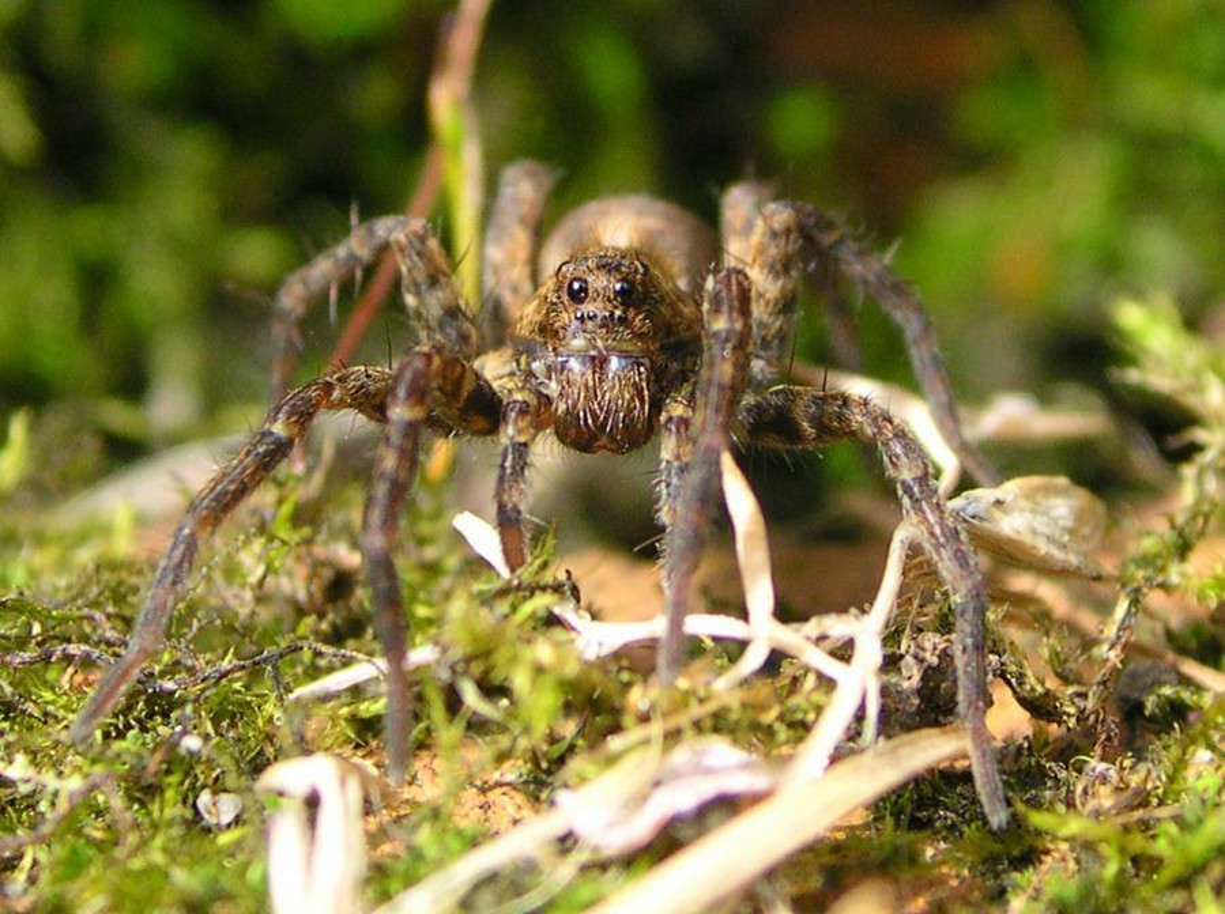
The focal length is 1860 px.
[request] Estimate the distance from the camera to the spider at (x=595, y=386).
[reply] about 3.8 cm
